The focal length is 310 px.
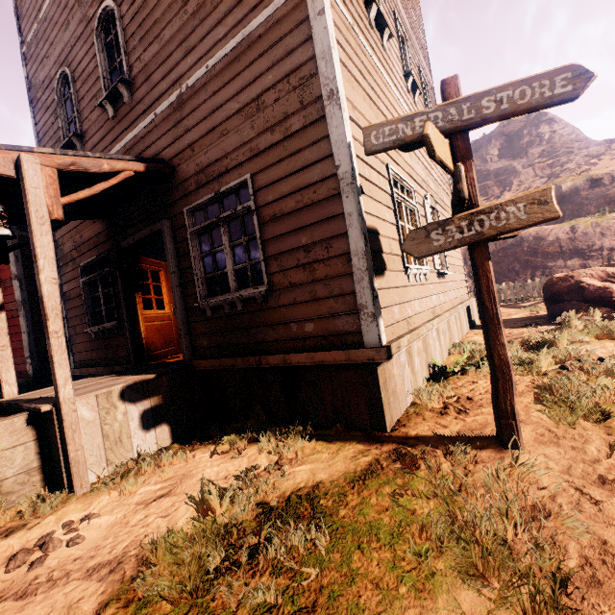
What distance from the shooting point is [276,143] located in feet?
12.1

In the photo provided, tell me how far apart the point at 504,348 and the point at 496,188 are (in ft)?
109

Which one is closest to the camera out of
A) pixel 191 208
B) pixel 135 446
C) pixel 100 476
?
pixel 100 476

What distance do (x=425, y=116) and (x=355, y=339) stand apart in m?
2.19

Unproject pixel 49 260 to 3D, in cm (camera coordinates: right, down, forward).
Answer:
(-279, -50, 332)

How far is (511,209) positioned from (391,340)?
1662 millimetres

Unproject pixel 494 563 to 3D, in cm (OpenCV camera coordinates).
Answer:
(95, 130, 156)

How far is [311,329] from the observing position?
364 cm

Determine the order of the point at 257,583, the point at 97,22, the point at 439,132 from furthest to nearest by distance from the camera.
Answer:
the point at 97,22, the point at 439,132, the point at 257,583

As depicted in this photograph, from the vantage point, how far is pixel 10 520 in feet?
9.66

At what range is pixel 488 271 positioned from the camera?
8.63 ft

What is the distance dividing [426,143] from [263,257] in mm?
2270

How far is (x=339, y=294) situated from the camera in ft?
11.1

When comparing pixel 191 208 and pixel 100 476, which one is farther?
pixel 191 208

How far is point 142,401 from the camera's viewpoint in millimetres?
4059

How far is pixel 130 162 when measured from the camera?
4219 millimetres

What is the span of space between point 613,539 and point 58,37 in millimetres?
11048

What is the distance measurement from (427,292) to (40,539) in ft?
18.0

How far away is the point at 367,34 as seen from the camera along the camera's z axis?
4465mm

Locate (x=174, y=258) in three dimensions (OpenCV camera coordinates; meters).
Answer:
(-2.13, -0.78, 4.93)

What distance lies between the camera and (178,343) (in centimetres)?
729

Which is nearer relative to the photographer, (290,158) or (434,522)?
(434,522)
